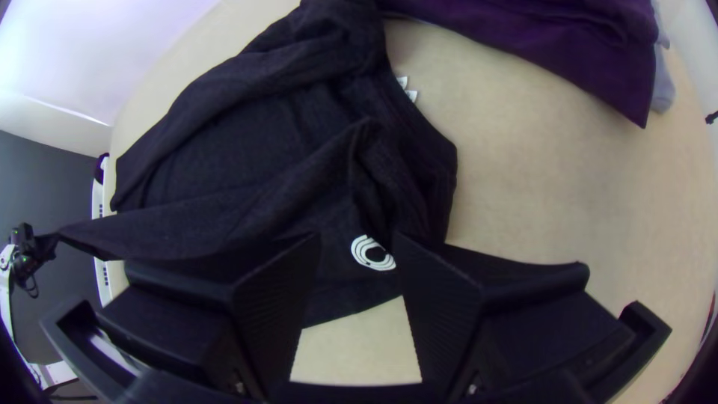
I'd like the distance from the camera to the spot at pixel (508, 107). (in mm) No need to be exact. 156
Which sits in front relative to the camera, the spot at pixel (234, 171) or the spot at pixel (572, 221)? spot at pixel (572, 221)
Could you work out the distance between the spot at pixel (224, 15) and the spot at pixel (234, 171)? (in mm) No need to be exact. 292
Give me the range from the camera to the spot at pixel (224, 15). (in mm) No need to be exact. 327
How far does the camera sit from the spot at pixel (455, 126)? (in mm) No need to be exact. 170
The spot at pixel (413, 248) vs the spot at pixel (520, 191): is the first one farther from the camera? No.
